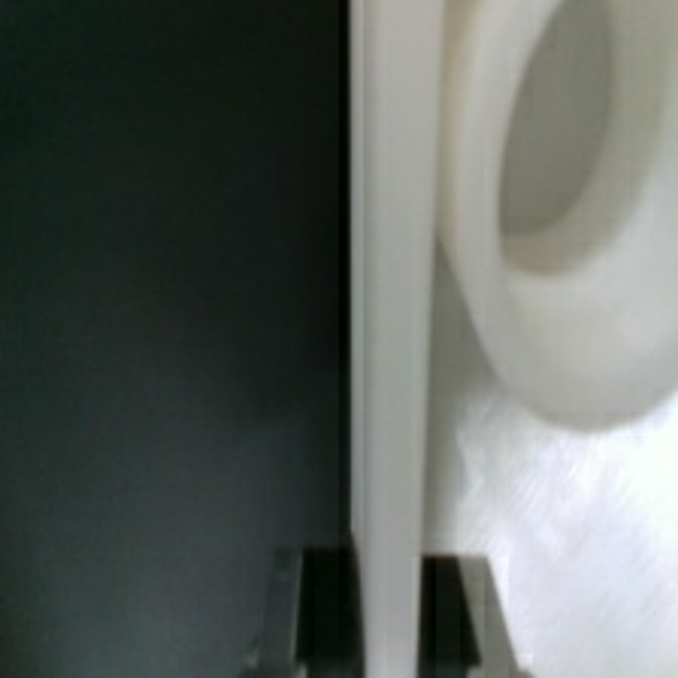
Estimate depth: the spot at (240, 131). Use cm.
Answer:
Approx. 9 cm
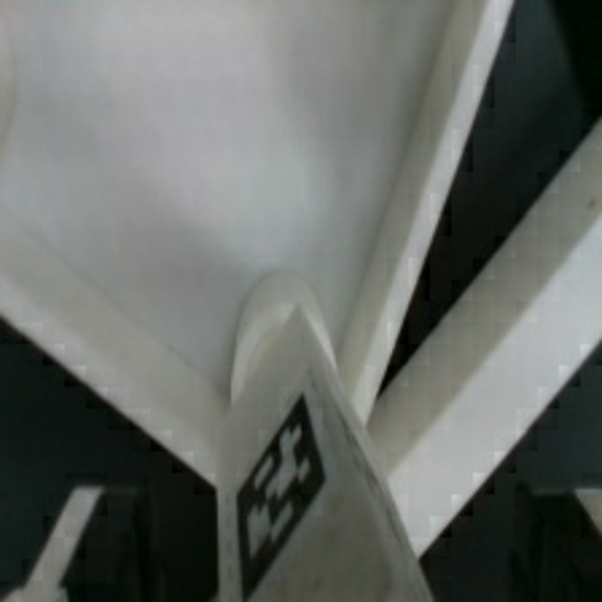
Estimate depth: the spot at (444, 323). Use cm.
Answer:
Approx. 16 cm
